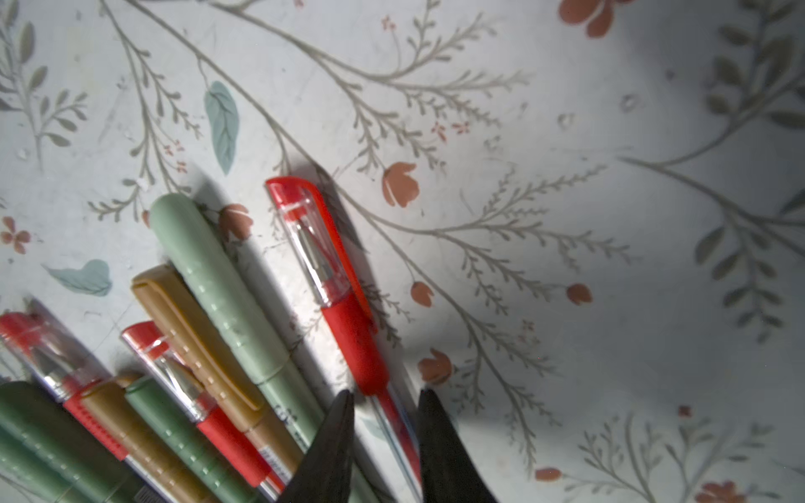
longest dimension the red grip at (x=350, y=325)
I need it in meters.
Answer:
0.031 m.
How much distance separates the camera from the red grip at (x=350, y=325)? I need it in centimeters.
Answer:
8.4 cm.
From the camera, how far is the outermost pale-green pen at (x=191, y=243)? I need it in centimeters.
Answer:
8.1 cm.
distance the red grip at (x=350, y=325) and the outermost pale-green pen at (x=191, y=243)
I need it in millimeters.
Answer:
51 mm.
